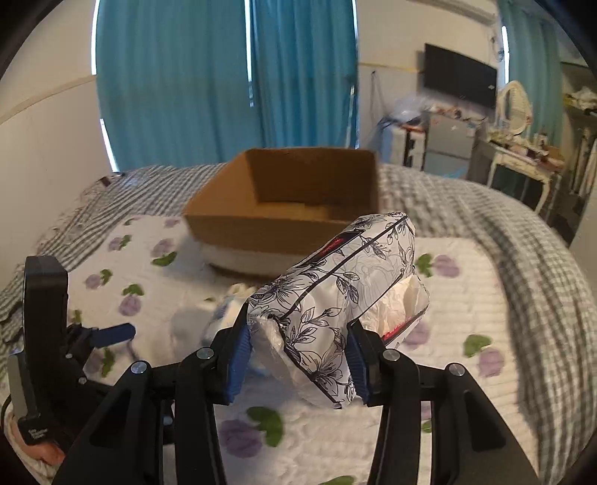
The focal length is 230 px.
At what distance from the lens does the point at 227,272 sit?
0.982ft

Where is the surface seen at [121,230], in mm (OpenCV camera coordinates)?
(-402, -47, 409)

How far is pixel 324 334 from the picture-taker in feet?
0.333

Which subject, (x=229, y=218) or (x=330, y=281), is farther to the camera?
(x=229, y=218)

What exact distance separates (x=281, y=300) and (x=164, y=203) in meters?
0.500

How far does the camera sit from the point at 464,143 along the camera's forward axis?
123.9 centimetres

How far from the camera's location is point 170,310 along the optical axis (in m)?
0.269

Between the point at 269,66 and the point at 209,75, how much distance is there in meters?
0.759

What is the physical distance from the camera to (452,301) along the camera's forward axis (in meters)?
0.240

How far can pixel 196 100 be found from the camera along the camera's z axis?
1.091 m

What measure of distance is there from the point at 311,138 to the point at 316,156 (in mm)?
1877

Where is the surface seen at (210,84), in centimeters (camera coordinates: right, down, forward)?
(-58.5, -111.0, 115.6)

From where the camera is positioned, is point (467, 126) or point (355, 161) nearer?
point (355, 161)

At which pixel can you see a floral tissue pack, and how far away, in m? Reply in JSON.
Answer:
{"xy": [335, 298], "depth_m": 0.107}

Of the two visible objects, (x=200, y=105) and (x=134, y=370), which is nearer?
(x=134, y=370)

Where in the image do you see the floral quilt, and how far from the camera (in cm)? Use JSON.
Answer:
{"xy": [466, 269], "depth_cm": 27.1}

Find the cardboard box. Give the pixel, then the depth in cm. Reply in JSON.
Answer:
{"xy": [283, 208], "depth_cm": 40.2}

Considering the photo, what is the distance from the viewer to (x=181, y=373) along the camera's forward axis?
0.061 m

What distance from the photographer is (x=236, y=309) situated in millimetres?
197

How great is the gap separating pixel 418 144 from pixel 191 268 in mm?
1645
